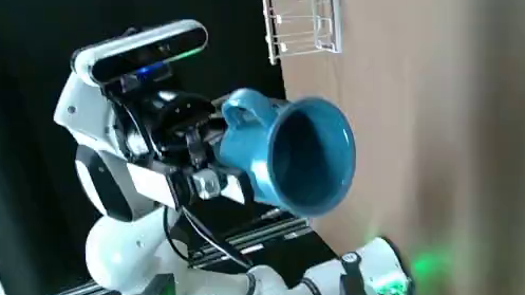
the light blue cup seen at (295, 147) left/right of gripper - Right.
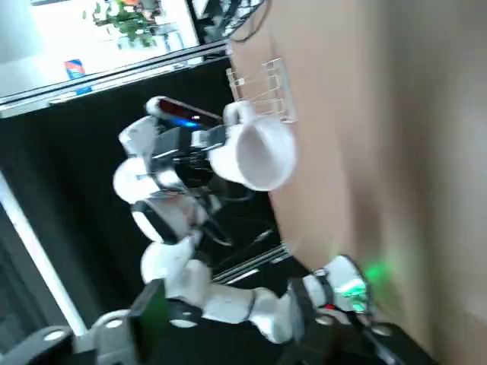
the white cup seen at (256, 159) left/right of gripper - Right.
